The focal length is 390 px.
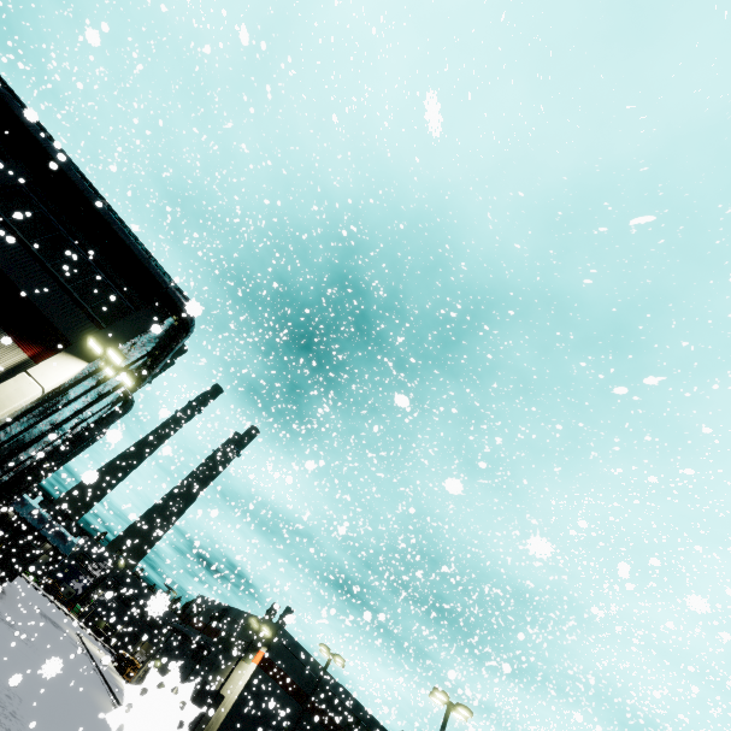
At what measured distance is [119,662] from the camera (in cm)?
5061

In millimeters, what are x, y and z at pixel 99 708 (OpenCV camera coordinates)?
(-17986, 23173, 26078)

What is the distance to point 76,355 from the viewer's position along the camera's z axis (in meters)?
16.3

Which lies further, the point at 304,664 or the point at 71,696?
the point at 304,664

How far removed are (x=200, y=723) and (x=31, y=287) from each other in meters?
38.6

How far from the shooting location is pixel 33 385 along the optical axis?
15100 millimetres

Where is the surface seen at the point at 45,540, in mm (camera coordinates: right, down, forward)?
(-65247, 35496, 78493)

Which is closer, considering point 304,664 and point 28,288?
point 28,288

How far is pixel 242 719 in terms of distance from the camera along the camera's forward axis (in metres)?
32.7

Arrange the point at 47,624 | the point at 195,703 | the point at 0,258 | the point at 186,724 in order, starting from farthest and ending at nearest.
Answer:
the point at 47,624, the point at 195,703, the point at 0,258, the point at 186,724

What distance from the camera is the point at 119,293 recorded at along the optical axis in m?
18.3

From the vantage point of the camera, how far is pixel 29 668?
21812 millimetres

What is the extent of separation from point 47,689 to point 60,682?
456 centimetres

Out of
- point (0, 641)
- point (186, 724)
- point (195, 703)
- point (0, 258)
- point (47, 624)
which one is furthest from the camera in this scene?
point (47, 624)

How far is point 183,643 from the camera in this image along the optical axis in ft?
149

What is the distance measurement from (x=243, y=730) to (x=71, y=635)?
97.7ft

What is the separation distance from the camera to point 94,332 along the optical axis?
17.2 metres

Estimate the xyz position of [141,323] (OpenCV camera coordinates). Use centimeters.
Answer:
(-1069, -203, 1837)

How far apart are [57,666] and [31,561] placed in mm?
45774

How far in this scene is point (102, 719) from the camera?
24375mm

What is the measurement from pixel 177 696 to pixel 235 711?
4365 centimetres

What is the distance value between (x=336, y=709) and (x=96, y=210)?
1842 inches

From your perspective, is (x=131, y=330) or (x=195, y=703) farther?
(x=195, y=703)
